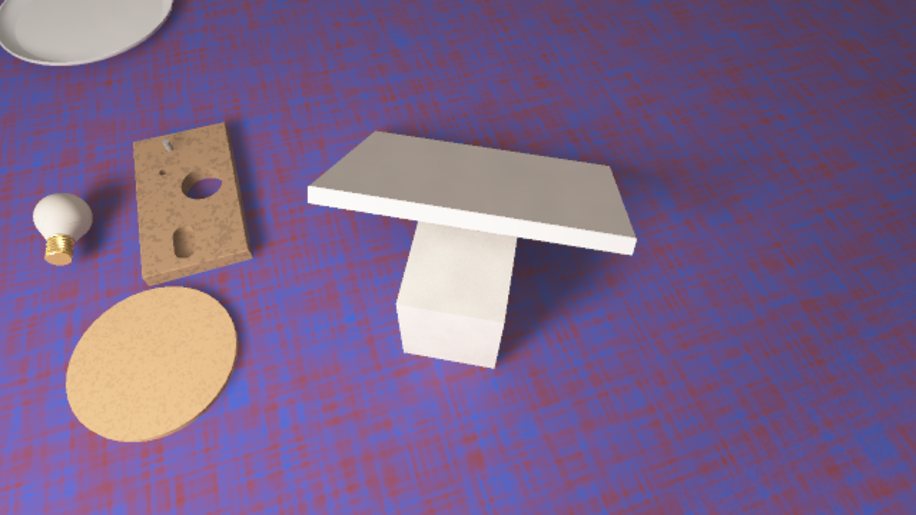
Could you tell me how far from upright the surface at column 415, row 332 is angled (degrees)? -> 0 deg
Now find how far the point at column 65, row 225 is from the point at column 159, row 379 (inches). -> 4.6 inches
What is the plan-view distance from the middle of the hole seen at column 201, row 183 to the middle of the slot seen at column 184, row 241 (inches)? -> 1.8 inches
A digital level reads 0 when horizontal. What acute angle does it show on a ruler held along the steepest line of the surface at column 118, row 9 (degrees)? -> 0 deg
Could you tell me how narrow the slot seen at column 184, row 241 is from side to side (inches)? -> 0.5 inches
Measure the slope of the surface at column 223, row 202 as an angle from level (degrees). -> 0 deg
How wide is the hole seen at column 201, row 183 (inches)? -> 1.0 inches
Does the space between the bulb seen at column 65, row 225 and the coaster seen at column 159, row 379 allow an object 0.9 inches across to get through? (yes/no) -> Yes
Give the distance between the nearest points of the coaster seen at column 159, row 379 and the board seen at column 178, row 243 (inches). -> 0.2 inches
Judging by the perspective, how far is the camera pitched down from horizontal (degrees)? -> 58 deg
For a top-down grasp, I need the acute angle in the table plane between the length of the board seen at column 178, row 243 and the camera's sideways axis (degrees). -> 71 deg
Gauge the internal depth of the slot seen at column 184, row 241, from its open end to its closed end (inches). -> 0.2 inches
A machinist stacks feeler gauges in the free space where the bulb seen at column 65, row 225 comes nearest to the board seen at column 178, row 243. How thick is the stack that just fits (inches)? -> 1.0 inches
